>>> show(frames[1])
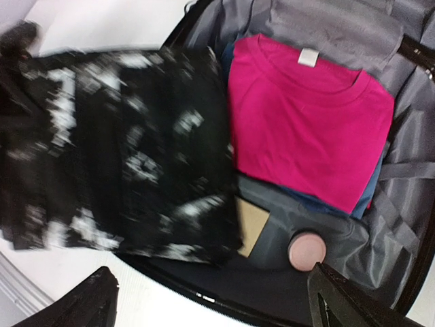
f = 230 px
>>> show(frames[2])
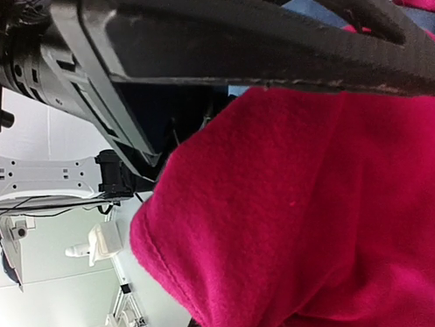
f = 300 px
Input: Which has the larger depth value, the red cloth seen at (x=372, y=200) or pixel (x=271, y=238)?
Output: the red cloth seen at (x=372, y=200)
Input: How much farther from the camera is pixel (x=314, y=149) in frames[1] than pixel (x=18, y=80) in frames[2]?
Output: 16.6 cm
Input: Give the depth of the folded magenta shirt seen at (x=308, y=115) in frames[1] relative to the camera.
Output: 28.6 cm
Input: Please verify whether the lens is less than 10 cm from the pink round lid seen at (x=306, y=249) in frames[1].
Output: no
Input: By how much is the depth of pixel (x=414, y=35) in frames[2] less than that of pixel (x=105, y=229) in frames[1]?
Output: 14.7 cm
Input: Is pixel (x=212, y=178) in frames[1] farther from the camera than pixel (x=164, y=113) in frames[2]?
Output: yes
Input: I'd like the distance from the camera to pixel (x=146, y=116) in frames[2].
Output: 9.1 cm
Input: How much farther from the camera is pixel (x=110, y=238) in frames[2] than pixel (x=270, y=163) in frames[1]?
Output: 54.4 cm
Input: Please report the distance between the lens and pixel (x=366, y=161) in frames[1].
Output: 27.2 cm
